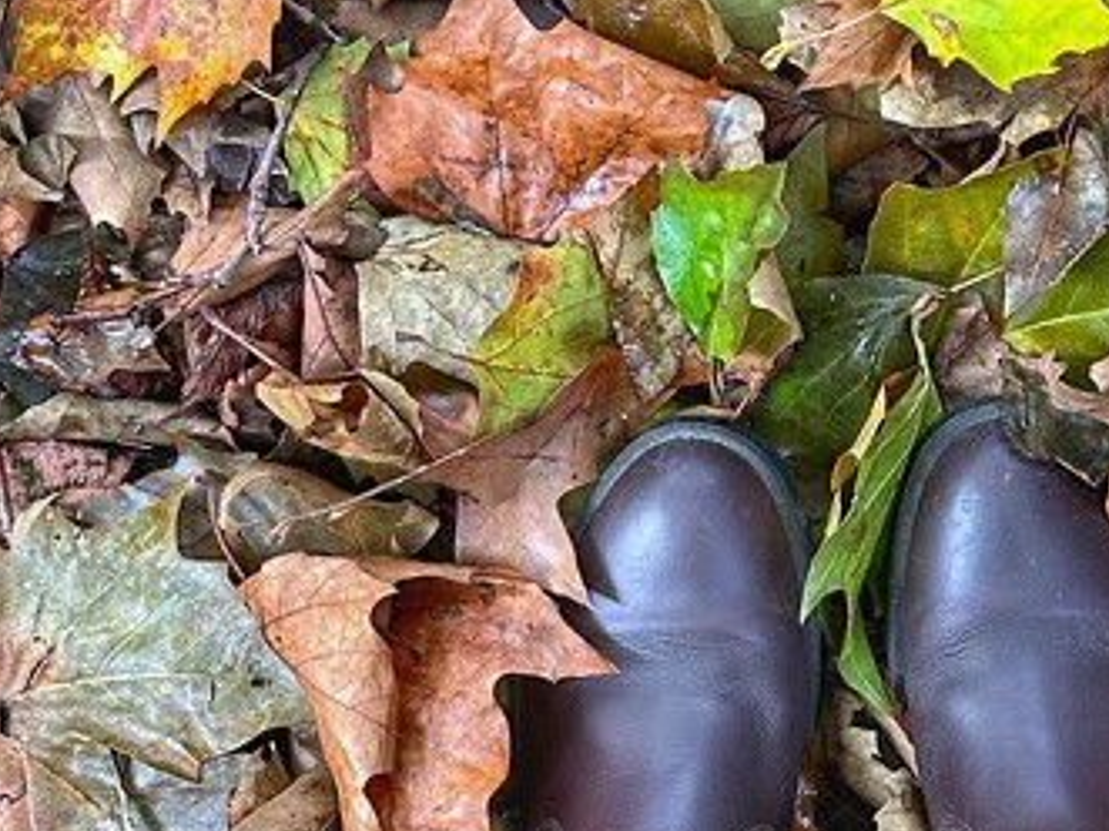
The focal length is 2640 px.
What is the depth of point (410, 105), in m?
0.993
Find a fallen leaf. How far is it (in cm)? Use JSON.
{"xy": [524, 118], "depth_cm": 98.8}
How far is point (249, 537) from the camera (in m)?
0.988
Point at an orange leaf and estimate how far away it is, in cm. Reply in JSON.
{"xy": [417, 722], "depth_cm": 96.6}
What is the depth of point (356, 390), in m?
0.995
